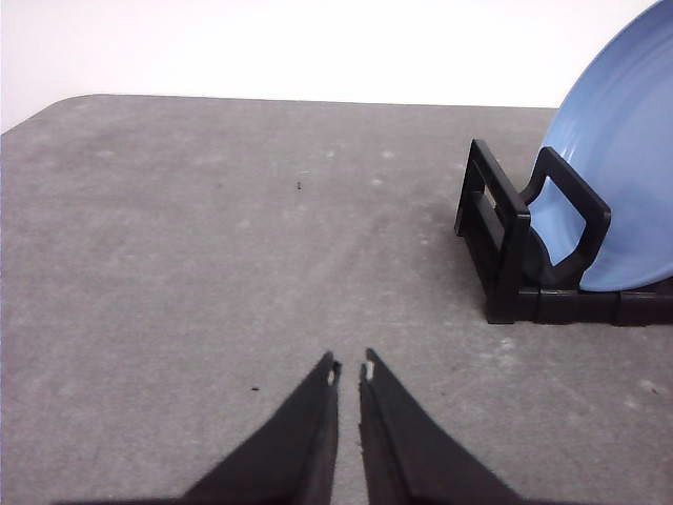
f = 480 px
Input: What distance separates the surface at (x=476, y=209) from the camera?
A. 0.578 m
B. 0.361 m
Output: B. 0.361 m
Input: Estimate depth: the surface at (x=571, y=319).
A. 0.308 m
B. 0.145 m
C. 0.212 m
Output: A. 0.308 m
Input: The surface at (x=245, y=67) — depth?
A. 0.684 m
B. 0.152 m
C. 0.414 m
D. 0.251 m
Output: A. 0.684 m
